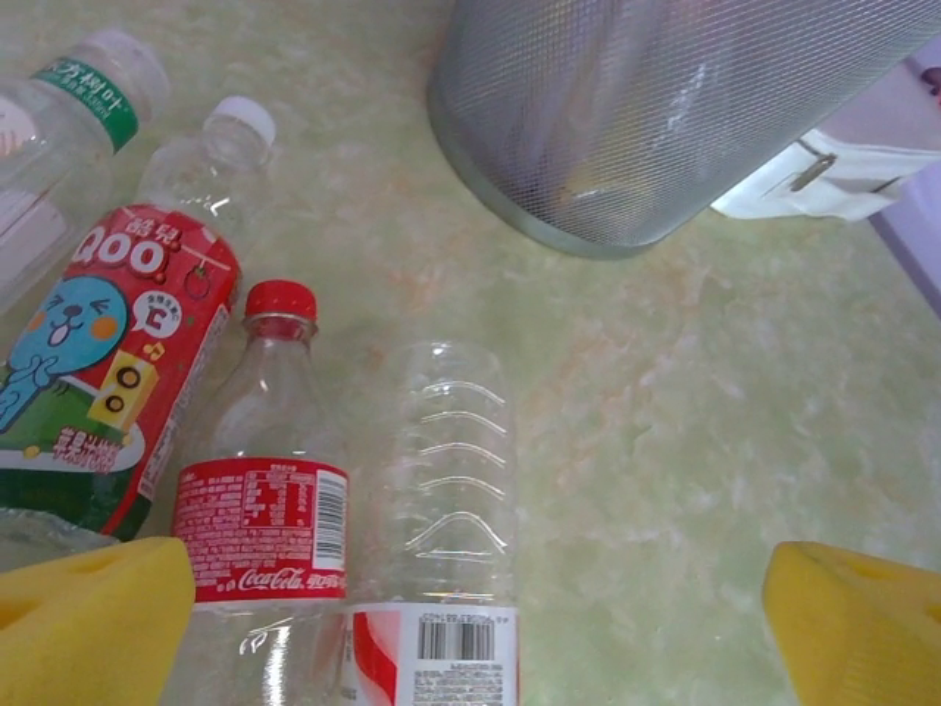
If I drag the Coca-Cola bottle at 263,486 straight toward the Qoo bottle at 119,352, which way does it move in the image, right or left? left
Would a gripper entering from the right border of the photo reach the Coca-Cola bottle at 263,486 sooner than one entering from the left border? no
